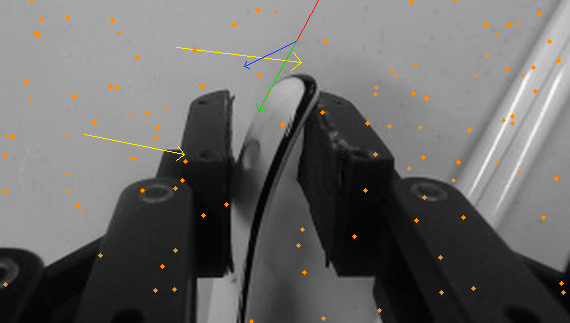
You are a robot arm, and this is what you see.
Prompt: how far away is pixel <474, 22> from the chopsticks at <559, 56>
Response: Between the chopsticks at <559, 56> and pixel <474, 22>, the distance is 0.019 meters.

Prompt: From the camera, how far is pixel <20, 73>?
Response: Pixel <20, 73> sits 0.167 meters from the camera.

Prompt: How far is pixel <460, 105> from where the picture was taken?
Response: In this image, the depth of pixel <460, 105> is roughly 0.105 meters.

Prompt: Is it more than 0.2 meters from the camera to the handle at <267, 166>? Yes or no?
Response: No.

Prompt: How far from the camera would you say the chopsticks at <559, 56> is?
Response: In camera coordinates, the chopsticks at <559, 56> have a depth of 0.099 meters.

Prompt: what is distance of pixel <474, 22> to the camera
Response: Pixel <474, 22> lies at roughly 0.106 meters from the camera.

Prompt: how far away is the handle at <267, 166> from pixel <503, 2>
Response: The Euclidean distance from pixel <503, 2> to the handle at <267, 166> measures 0.069 meters.

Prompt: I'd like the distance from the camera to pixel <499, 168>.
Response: In camera coordinates, pixel <499, 168> has a depth of 0.101 meters.

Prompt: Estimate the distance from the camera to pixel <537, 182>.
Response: In this image, the depth of pixel <537, 182> is roughly 0.098 meters.

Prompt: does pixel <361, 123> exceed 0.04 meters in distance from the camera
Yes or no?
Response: Yes.

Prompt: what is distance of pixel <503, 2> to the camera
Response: The image puts pixel <503, 2> at a depth of 0.104 meters.

